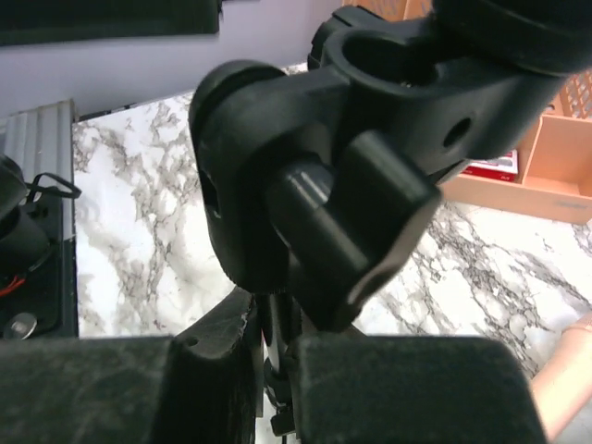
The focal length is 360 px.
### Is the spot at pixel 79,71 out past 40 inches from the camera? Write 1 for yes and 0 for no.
0

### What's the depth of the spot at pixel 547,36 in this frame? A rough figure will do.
3 inches from the camera.

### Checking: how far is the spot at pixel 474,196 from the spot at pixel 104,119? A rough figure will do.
Roughly 21 inches.

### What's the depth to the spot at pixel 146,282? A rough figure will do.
Maybe 15 inches.

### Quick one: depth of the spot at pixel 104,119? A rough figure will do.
Approximately 21 inches.

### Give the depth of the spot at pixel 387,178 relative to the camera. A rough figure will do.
I'd say 2 inches.

